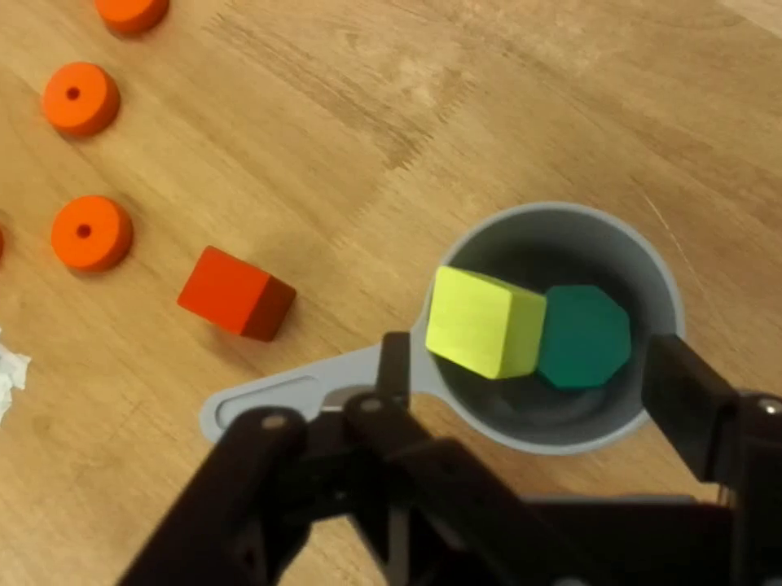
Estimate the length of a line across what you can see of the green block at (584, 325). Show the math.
Actual size ≈ 3.8 cm
Endpoints: (584, 285), (584, 389)
Size in the image = 389 - 285 = 104 px
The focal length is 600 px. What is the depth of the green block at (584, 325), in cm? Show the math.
Distance = focal length * actual size / size in the image = 600 * 3.8 / 104 = 21.9 cm
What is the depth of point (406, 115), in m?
0.28
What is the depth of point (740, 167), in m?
0.26
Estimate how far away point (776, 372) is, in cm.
24.3
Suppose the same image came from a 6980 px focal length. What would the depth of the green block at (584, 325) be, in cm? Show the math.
Distance = focal length * actual size / size in the image = 6980 * 3.8 / 104 = 255.0 cm
